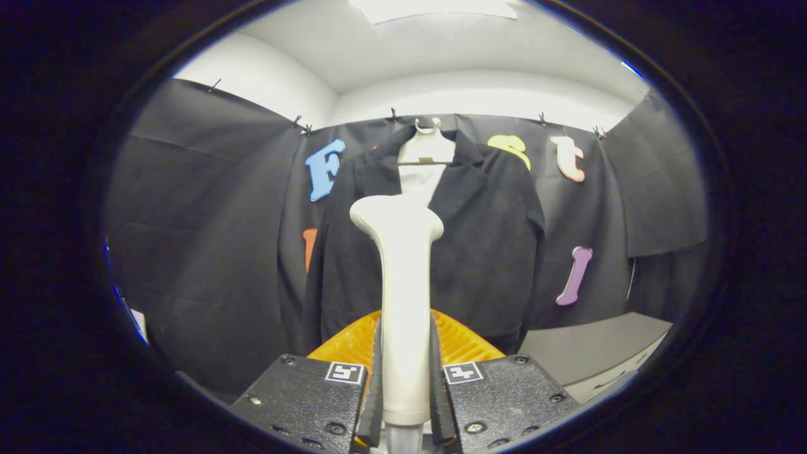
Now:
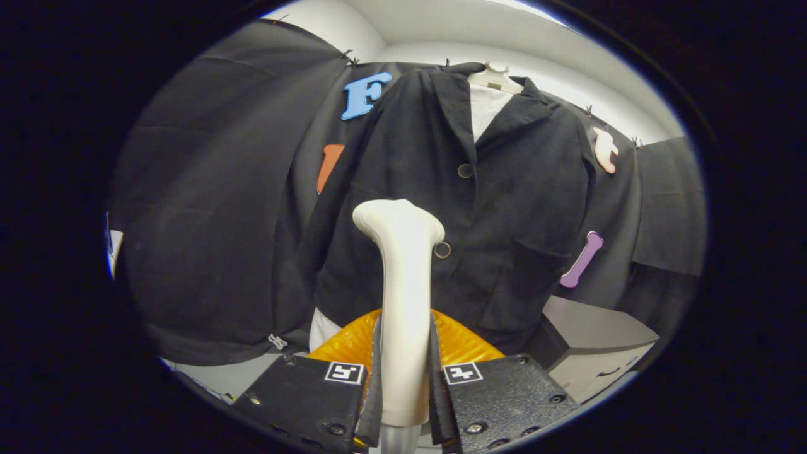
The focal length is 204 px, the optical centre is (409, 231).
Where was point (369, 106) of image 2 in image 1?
[331, 183]
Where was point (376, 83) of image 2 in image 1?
[333, 154]
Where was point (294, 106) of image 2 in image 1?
[262, 192]
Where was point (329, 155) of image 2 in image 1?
[308, 240]
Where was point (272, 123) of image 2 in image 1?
[246, 215]
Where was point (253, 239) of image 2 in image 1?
[263, 328]
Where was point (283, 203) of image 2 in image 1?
[281, 291]
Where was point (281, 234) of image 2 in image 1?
[288, 320]
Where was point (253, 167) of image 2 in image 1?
[241, 262]
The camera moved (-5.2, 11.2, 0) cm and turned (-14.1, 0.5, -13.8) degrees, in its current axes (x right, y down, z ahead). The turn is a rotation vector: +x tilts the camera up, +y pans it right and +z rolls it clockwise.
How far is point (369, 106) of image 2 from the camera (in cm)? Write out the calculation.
In image 1: (331, 183)
Lens distortion: too large to triangulate
Estimated depth ≈ 64.4 cm
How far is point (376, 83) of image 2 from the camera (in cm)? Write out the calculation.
In image 1: (333, 154)
Lens distortion: too large to triangulate
Estimated depth ≈ 64.6 cm
